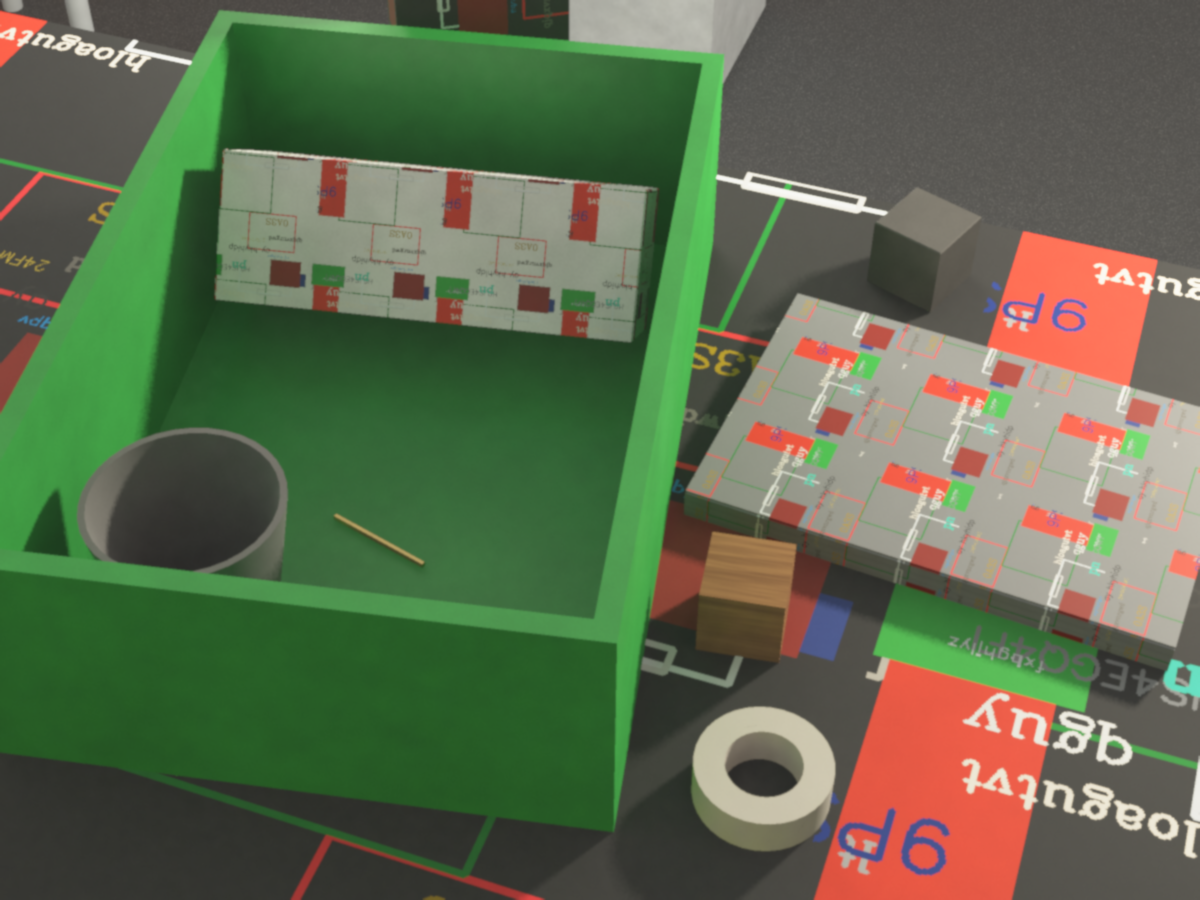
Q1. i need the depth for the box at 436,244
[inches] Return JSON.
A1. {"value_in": 35.1}

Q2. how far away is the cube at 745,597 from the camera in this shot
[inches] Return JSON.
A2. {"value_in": 30.9}

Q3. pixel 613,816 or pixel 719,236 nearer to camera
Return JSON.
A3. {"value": "pixel 613,816"}

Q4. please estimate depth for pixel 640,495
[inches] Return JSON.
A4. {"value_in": 28.0}

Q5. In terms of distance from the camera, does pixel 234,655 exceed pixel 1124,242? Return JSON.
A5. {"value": false}

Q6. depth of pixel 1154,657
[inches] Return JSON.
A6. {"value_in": 31.6}

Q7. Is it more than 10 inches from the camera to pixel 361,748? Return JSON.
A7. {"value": true}

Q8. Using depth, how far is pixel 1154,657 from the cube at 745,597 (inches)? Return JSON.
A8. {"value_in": 7.1}

